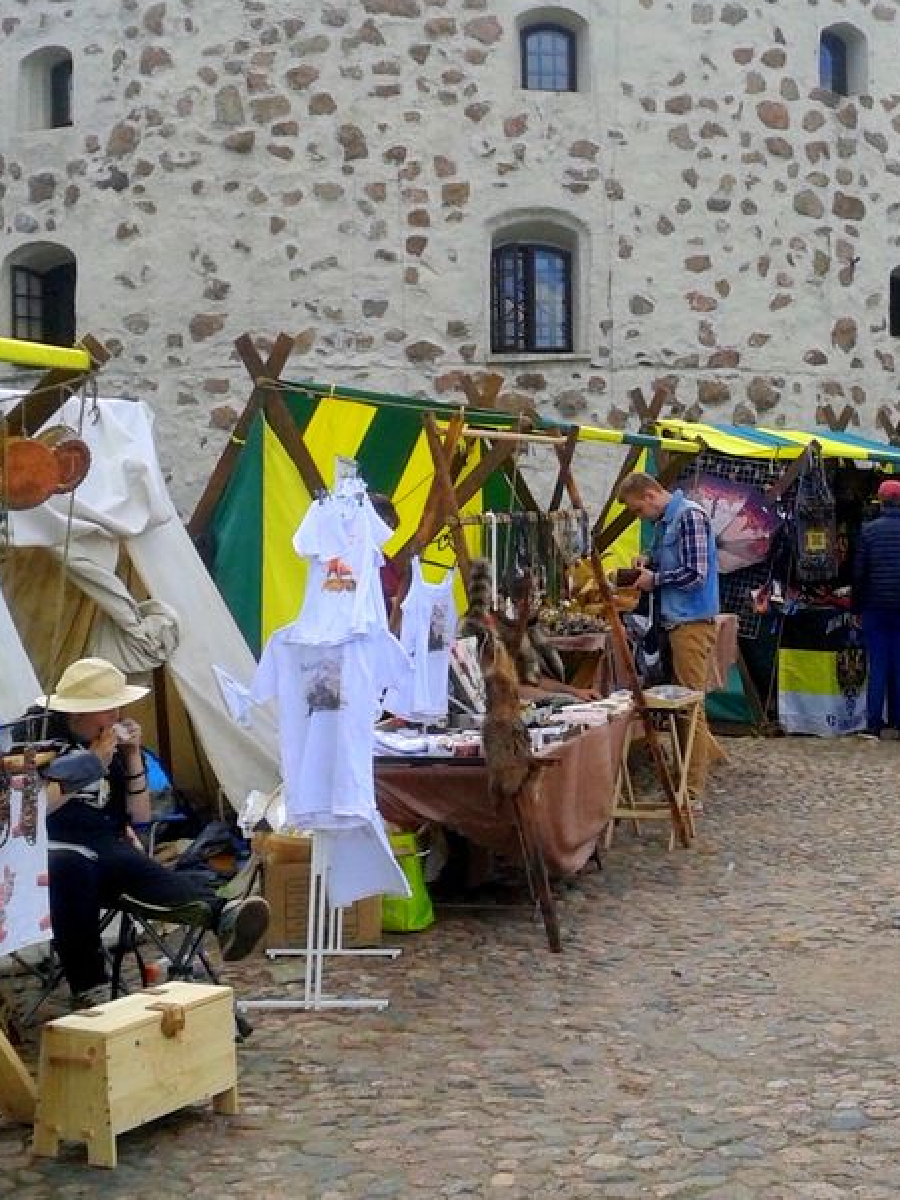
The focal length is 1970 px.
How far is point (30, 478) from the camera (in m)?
6.410
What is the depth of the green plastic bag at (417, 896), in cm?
740.6
